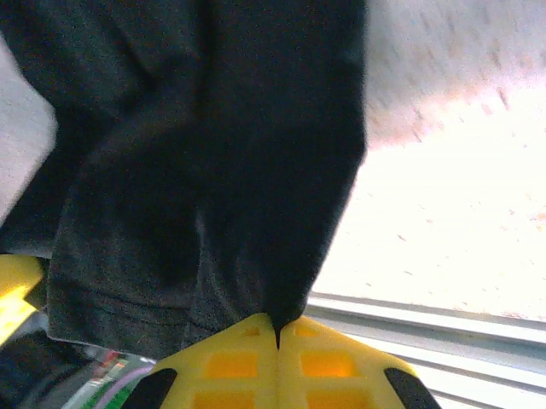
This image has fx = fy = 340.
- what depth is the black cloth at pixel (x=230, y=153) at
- 6.8 inches.
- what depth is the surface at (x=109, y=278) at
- 7.0 inches.
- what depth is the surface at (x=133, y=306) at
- 6.8 inches.
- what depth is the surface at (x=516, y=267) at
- 5.8 inches.
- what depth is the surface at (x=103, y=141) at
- 8.0 inches.
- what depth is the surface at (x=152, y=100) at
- 6.9 inches.
